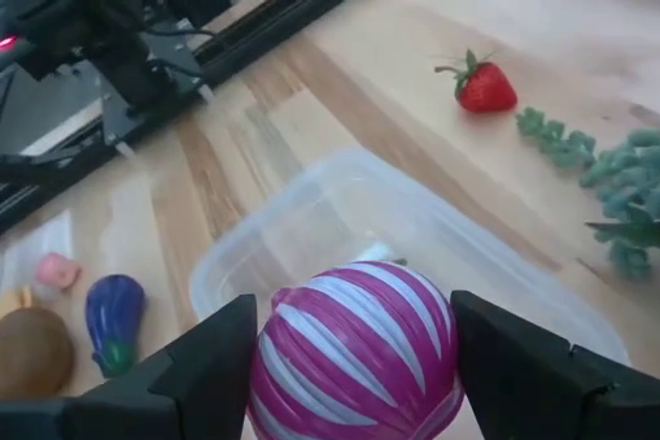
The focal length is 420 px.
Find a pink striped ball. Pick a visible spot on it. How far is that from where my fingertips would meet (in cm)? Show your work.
Where the fingertips would meet: at (354, 308), depth ≈ 10.9 cm
Pink striped ball: at (358, 391), depth ≈ 7.8 cm
Forward = object depth - fingertip depth = 7.8 - 10.9 = -3.1 cm
Right of the fingertips ≈ -0.2 cm
Down from the fingertips ≈ 1.0 cm
Total distance = √(forward² + right² + down²) = √((-3.1)² + (-0.2)² + 1.0²) = 3.3 cm
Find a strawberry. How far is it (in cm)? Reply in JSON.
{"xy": [485, 92], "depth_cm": 26.4}
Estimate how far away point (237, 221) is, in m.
0.32
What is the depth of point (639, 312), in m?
0.18
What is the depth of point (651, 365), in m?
0.17
